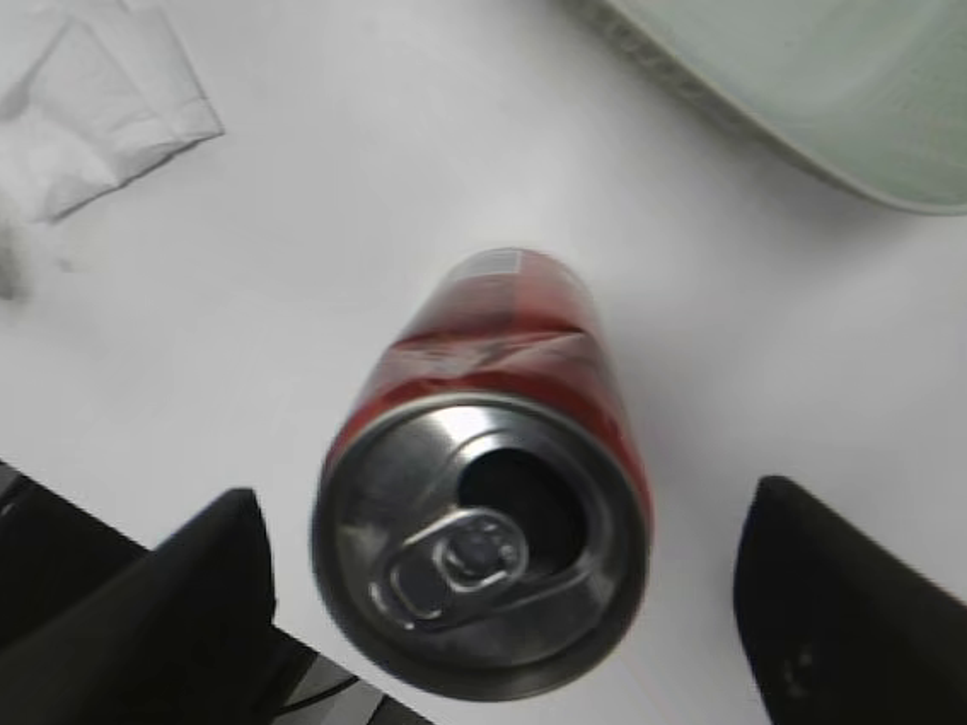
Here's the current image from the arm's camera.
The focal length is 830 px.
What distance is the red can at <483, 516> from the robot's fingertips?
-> 0.7 centimetres
